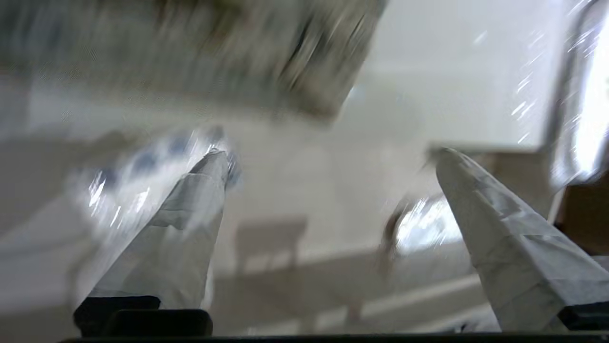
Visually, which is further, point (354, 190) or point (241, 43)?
point (354, 190)

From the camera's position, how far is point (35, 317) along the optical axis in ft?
1.296

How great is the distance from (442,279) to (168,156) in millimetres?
521

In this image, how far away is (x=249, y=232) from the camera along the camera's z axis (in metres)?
0.530

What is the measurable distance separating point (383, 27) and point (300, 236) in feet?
1.283

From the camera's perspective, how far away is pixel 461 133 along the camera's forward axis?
0.385 m

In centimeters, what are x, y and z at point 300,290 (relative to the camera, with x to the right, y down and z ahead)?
(-0.7, 18.6, 50.3)

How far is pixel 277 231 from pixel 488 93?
387 mm

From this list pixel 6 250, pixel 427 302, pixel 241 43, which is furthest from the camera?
pixel 427 302

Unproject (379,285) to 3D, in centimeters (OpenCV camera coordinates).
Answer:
(13.2, 19.1, 54.0)

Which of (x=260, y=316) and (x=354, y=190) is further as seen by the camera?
(x=354, y=190)

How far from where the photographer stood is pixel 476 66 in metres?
0.363

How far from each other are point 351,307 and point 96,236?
37.1cm

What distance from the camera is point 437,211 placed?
0.686 metres

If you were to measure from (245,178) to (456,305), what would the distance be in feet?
1.359

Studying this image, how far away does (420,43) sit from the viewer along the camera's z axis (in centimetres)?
31.9

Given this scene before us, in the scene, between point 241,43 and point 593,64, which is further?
point 593,64

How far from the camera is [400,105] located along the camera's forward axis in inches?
13.04

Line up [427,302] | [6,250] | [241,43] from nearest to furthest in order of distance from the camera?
[241,43] → [6,250] → [427,302]

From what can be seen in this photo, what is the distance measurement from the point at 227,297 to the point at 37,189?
28.7cm

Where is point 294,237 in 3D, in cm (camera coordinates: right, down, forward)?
(-1.8, 11.3, 57.3)

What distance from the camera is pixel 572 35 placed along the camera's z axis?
0.419 meters

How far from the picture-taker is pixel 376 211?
646 millimetres
